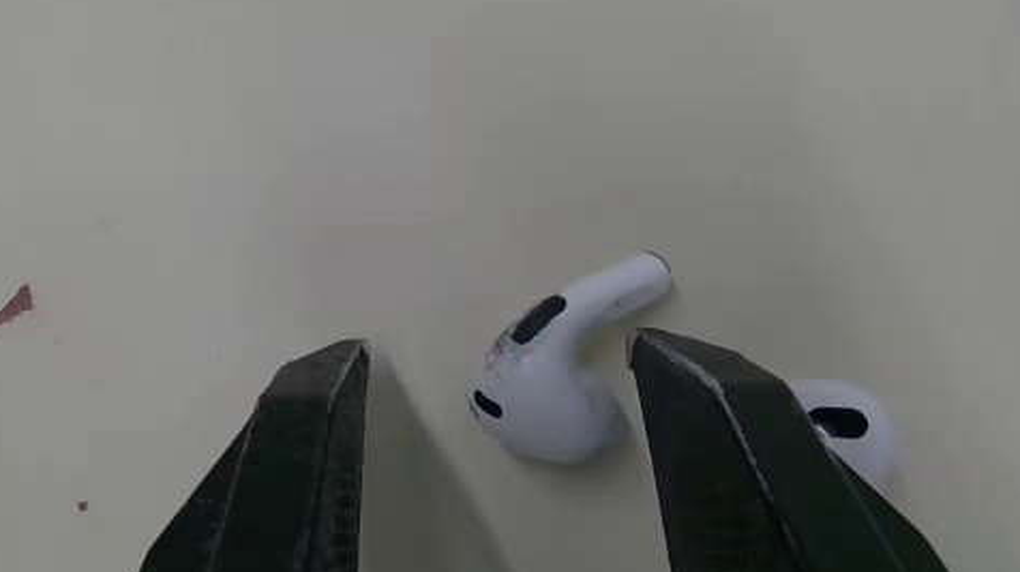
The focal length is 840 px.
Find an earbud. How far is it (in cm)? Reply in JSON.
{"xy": [551, 410], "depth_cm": 10.3}
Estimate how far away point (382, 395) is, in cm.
11.1
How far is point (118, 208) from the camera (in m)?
0.117
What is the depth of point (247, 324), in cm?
11.3
